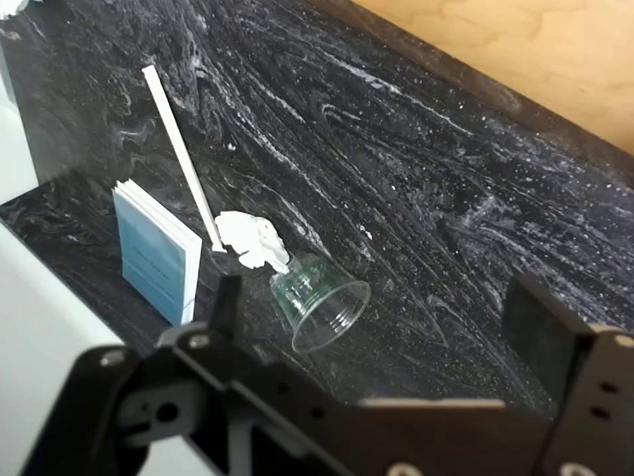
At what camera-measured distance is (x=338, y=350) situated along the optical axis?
60.2 centimetres

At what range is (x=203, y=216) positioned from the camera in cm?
61.3

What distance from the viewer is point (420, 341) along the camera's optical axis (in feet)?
1.65

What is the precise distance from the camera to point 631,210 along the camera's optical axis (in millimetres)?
319

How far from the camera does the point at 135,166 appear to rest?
2.151 ft

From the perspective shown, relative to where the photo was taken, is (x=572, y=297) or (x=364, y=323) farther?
(x=364, y=323)

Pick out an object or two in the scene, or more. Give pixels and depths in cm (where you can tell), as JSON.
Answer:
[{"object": "black speckled countertop", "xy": [415, 165], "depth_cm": 39.6}, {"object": "wrapped straw", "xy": [181, 155], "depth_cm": 57.4}, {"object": "crumpled white tissue", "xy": [251, 238], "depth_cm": 53.4}, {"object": "clear plastic cup", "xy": [319, 301]}]

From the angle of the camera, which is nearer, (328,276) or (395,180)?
(395,180)

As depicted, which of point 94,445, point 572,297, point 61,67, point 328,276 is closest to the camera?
point 94,445

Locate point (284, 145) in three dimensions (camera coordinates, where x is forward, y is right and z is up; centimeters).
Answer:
(47.2, -3.2, 9.1)

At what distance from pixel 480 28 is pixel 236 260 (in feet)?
1.24

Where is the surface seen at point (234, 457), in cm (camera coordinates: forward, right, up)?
(9.8, -1.7, -4.5)

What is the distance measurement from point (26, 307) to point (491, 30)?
79.2 cm

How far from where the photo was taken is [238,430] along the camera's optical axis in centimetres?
9.5

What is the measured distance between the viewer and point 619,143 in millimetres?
449

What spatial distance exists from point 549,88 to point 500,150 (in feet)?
0.50

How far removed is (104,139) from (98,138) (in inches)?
0.62

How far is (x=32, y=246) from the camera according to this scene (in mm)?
849
